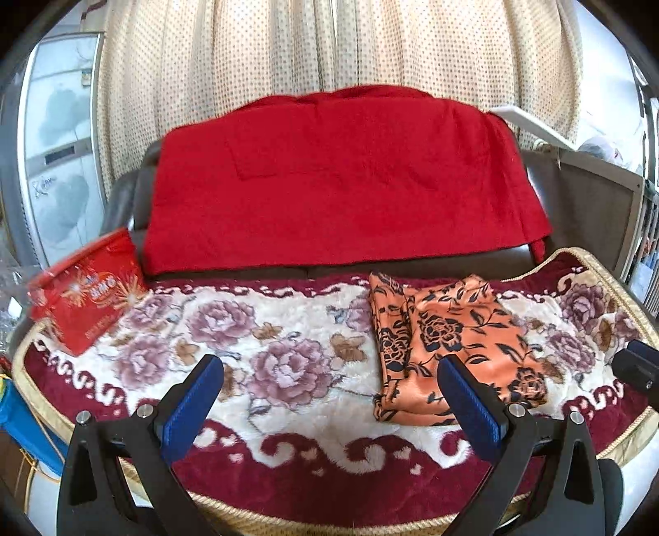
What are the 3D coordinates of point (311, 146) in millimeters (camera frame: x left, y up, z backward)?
(51, 396, -658)

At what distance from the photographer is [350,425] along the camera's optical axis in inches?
11.55

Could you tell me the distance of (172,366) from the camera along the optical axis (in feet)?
1.237

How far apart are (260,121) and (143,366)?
29.62 inches

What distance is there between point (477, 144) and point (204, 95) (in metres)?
1.124

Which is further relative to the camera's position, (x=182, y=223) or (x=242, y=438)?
(x=182, y=223)

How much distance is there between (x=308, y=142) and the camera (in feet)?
2.160

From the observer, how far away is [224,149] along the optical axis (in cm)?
67.9

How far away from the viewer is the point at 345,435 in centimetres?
28.1

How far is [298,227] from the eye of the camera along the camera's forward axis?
65.2cm

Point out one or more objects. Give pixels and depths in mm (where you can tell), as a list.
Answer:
- brown board (593, 206)
- red blanket (342, 182): 653 mm
- flowery blanket (288, 330): 466 mm
- red box (89, 297)
- folded orange cloth (453, 346): 302 mm

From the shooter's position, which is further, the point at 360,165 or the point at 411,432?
the point at 360,165

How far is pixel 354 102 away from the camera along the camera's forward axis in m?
0.645

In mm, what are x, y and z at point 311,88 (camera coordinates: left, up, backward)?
(69, 782, -795)

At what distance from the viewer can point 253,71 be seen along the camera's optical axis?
75.8cm

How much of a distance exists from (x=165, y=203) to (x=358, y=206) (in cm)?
64.4

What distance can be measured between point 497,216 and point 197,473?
2.907 feet

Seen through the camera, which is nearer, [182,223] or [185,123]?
[182,223]
